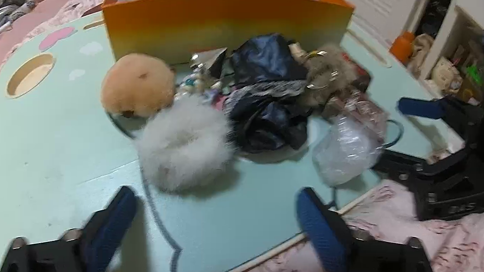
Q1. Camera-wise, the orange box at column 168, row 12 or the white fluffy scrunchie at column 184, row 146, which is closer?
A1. the white fluffy scrunchie

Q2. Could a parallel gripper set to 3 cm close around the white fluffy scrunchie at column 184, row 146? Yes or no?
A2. no

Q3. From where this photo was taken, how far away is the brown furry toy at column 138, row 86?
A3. 12.9 cm

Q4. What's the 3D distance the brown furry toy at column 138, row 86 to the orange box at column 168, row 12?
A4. 6.2 cm

